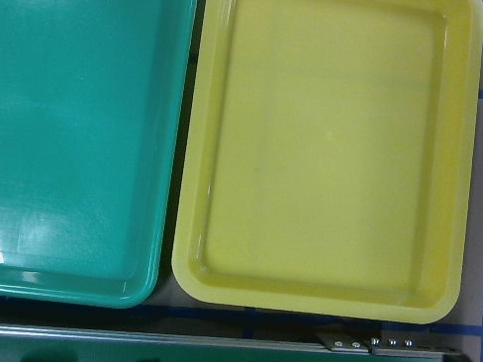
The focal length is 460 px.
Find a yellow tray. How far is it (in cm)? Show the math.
Location: (325, 190)
Opposite edges: (191, 122), (471, 149)
Span in pixels = √((471 - 191)² + (149 - 122)²) = 281 px
Physical span ≈ 26.0 cm
Distance = focal length · physical span / span in pixels = 460 · 26.0 / 281 = 42.6 cm
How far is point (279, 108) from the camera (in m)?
0.440
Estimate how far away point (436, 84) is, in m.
0.459
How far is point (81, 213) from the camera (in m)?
0.413
